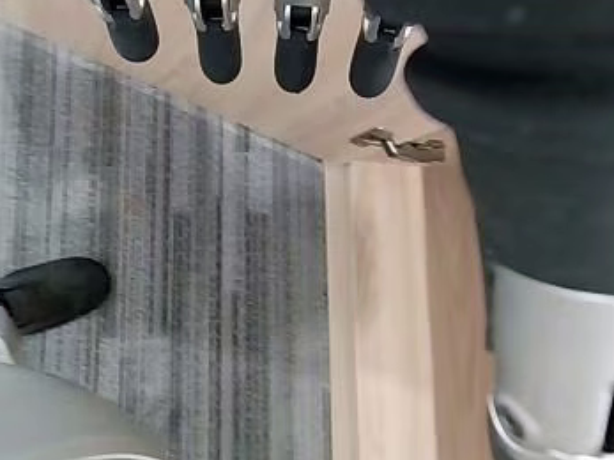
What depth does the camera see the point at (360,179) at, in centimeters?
~64.4 centimeters
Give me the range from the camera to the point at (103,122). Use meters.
~0.585 meters
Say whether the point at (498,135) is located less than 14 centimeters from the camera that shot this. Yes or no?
yes
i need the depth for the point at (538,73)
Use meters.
~0.054 meters
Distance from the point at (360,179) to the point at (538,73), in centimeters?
~59.3 centimeters
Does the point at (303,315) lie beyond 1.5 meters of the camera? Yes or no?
no
